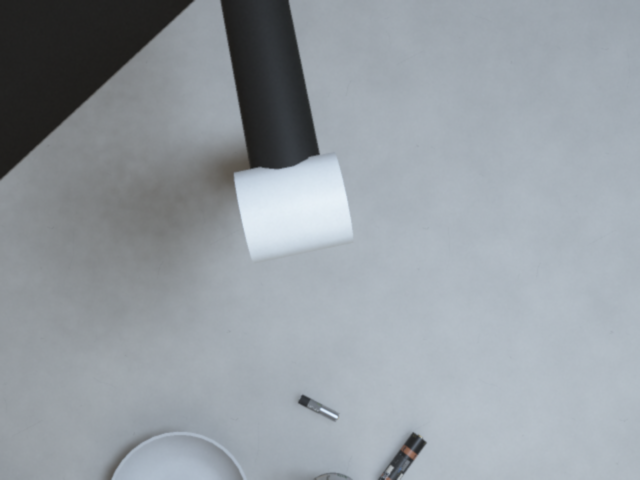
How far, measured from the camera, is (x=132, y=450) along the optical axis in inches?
35.63

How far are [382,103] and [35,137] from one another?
3.148 feet

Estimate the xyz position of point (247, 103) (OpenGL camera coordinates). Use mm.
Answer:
(-41, 78, -512)

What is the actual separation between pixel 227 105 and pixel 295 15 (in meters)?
0.129

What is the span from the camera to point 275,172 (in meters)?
0.491

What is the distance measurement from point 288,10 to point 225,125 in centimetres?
47.2

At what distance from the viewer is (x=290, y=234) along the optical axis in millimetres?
487

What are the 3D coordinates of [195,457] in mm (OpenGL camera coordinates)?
(-129, -225, -934)

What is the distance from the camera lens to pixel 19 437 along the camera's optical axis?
948 millimetres

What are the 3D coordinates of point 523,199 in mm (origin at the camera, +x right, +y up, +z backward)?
(222, 44, -984)

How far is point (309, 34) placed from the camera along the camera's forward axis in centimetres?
101.5

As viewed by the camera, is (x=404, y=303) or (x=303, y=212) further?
(x=404, y=303)

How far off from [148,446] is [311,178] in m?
0.518

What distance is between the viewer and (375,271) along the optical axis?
972mm

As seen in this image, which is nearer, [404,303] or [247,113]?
[247,113]

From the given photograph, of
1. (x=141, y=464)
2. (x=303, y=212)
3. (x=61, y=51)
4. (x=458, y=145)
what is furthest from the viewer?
(x=61, y=51)

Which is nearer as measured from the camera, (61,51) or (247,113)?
(247,113)

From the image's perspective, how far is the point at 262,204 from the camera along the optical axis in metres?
0.482

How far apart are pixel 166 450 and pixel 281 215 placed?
0.519m

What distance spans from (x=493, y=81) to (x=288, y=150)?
1.852ft

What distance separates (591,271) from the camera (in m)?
0.971

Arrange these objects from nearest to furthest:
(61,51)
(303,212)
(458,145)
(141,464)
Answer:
1. (303,212)
2. (141,464)
3. (458,145)
4. (61,51)

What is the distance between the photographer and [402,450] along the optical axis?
0.928 meters
